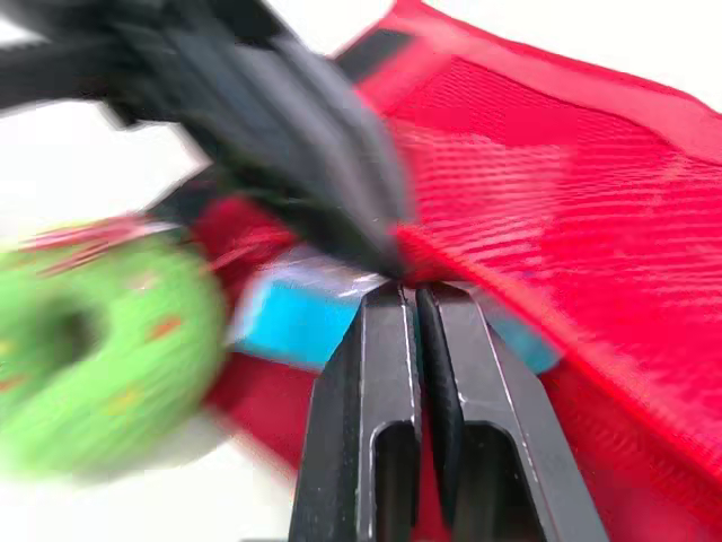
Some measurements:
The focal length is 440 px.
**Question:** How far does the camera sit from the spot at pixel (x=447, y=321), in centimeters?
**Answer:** About 7.2 centimeters

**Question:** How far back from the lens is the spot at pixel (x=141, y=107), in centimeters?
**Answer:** About 10.9 centimeters

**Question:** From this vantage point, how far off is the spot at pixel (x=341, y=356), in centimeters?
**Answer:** About 6.9 centimeters

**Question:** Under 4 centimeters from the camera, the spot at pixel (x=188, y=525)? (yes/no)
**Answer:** No

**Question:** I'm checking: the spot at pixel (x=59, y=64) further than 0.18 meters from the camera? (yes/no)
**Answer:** No

